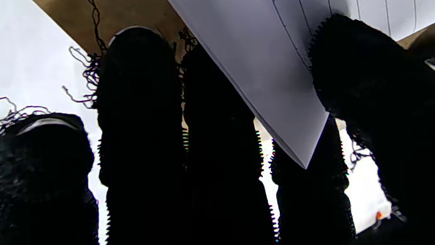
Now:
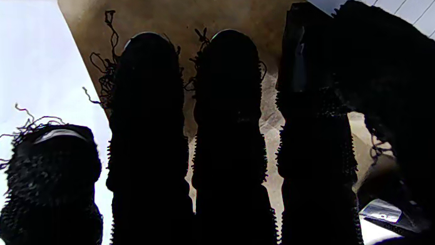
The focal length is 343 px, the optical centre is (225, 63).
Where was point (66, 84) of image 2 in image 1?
[43, 50]
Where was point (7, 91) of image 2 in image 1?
out of view
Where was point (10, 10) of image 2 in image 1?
out of view
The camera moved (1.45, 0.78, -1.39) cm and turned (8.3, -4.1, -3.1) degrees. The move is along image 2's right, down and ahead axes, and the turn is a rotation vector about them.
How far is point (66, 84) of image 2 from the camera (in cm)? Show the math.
Same point in image 1: (43, 50)
Lens distortion: small
Without the rotation = (43, 50) rotated by (-8.3, 4.1, 3.1) degrees = (72, 91)
Disparity in y = 91 - 84 = 7 px, too small to triangulate
Estimated depth ≈ 45.4 cm
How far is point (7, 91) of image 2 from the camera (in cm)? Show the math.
Same point in image 1: out of view, so can't triangulate
Estimated depth ≈ 43.1 cm
